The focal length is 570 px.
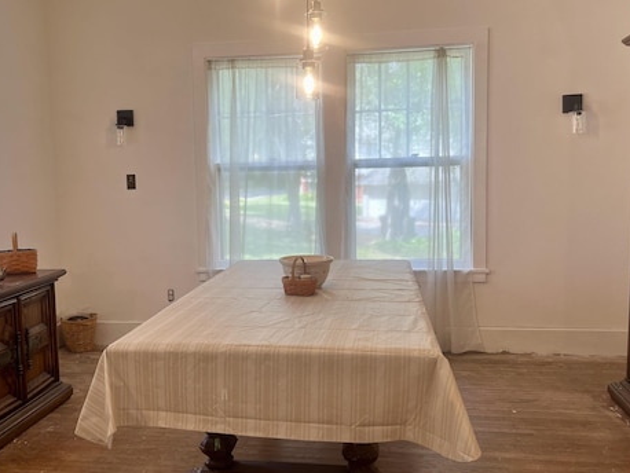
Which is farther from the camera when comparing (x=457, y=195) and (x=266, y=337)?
(x=457, y=195)

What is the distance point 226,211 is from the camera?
4208mm

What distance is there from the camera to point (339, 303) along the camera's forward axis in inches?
91.4

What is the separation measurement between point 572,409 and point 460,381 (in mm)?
639

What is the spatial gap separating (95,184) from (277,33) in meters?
1.77

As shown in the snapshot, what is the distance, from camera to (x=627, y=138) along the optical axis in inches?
156

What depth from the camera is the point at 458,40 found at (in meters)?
3.93

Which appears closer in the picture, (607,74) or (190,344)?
(190,344)

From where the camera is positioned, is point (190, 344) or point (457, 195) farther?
point (457, 195)

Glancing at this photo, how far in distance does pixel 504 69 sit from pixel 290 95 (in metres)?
1.46

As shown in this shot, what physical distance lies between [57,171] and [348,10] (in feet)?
8.14

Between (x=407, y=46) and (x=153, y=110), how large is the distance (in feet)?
6.17

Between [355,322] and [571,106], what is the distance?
2.72 m

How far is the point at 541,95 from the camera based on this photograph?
13.0ft

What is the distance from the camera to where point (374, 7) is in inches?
156

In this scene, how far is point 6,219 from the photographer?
11.9ft

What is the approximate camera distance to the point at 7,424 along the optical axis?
271cm

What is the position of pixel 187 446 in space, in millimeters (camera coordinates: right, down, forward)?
(-617, 1015, 2723)

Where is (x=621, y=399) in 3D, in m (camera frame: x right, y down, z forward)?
(1.62, 0.87, 3.18)

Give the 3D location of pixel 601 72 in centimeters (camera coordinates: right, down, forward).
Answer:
(188, -109, 391)

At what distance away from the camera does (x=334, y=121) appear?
4032 millimetres
